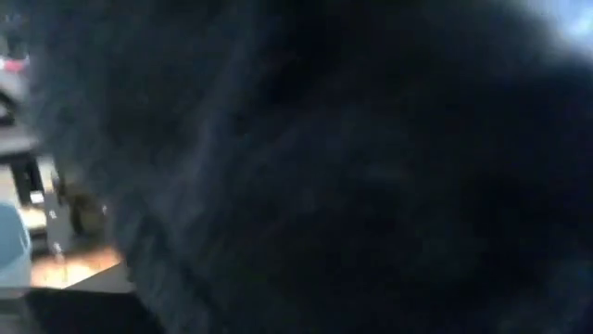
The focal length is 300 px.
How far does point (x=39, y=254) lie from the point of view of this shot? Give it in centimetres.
50.2 centimeters
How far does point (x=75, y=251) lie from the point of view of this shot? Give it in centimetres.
51.6 centimeters
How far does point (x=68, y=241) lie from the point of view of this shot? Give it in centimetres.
52.8 centimeters
